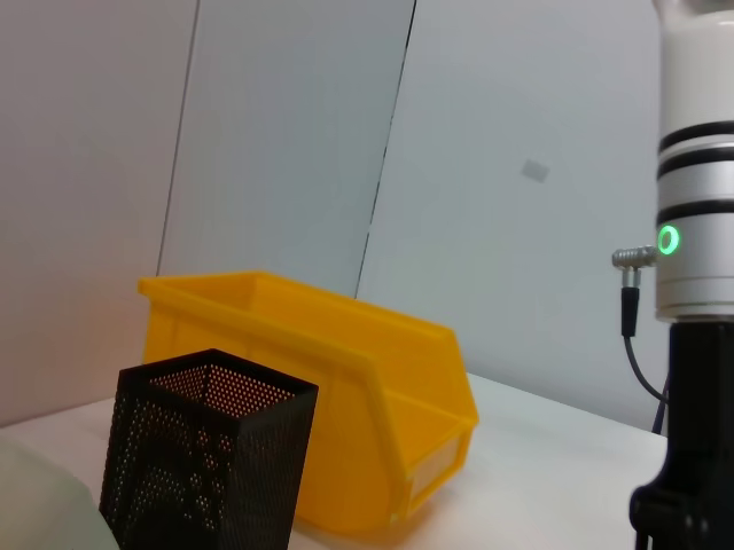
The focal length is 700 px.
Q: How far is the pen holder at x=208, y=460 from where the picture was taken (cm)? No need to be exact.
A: about 31 centimeters
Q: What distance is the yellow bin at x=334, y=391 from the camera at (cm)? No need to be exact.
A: about 42 centimeters
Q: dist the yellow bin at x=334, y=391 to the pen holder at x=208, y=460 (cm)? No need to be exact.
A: about 12 centimeters
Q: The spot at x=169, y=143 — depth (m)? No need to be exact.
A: about 0.56 meters
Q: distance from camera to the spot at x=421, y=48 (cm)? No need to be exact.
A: about 89 centimeters
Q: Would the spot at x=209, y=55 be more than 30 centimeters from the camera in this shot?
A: yes
